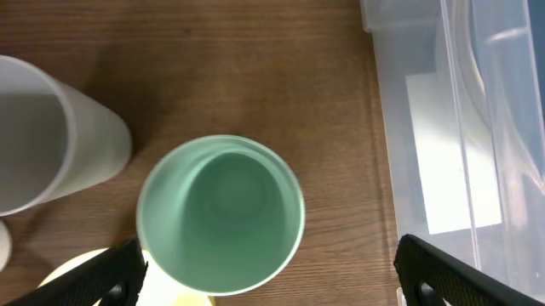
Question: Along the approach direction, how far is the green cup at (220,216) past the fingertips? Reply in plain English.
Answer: The forward offset of the green cup at (220,216) from the gripper's fingertips along the tool axis is 9.8 cm.

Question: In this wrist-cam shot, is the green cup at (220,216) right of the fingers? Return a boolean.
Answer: False

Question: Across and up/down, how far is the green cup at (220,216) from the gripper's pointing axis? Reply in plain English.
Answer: The alignment correction needed for the green cup at (220,216) in the gripper's own frame is 4.0 cm to the left and 6.4 cm down.

